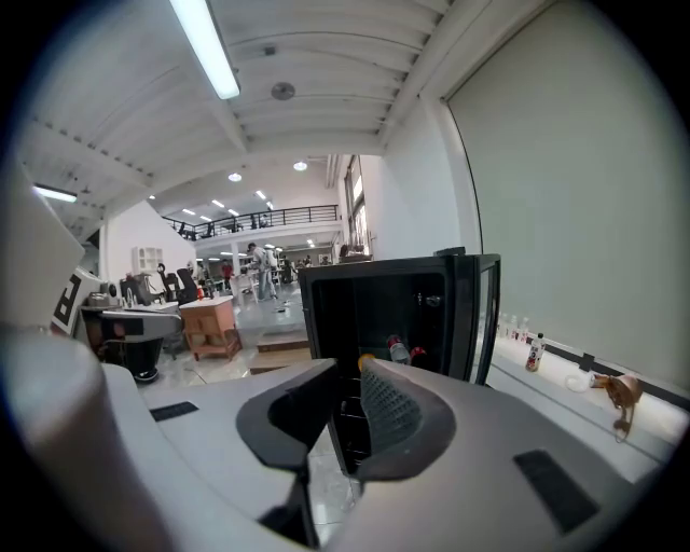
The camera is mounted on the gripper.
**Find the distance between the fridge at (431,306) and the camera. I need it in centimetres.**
40.3 cm.

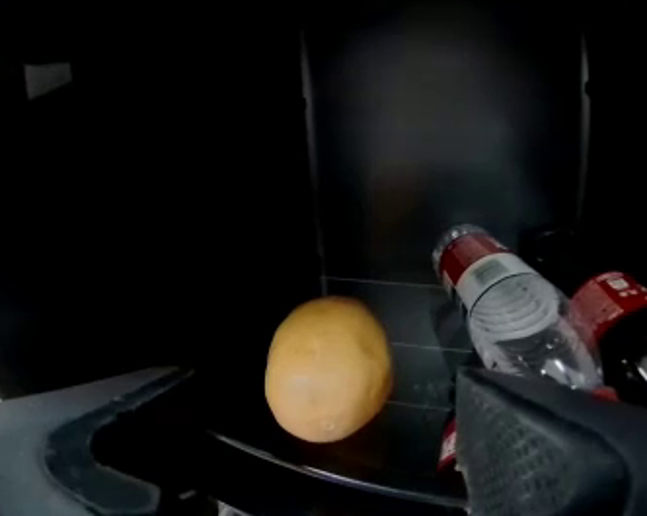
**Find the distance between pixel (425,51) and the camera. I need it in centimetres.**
24.1 cm.

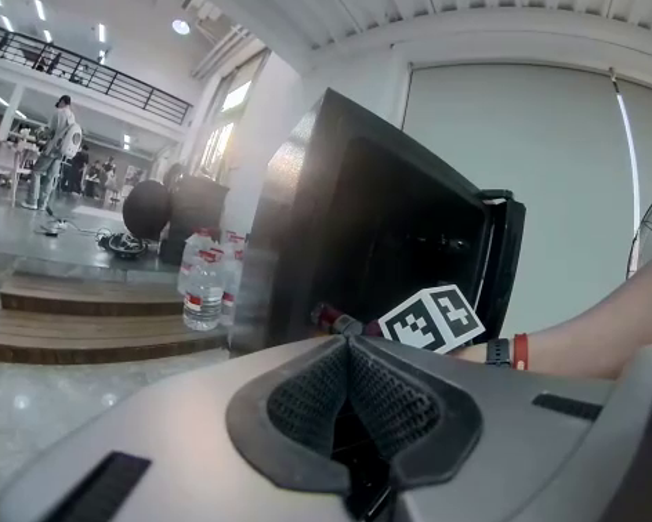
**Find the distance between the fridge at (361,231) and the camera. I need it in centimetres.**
58.1 cm.

